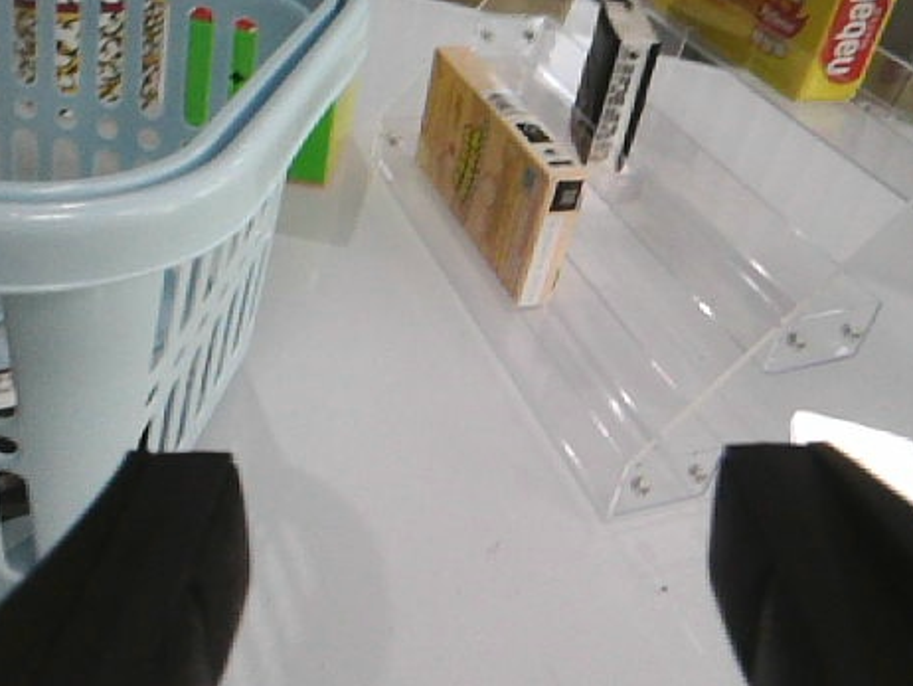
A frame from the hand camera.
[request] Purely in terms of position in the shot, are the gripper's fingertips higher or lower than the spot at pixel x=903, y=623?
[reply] Higher.
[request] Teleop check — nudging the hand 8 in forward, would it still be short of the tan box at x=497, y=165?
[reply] Yes.
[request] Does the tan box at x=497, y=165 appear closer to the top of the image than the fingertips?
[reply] Yes.
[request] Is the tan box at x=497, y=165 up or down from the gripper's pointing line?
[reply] Down.
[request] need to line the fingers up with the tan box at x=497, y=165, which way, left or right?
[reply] Right.
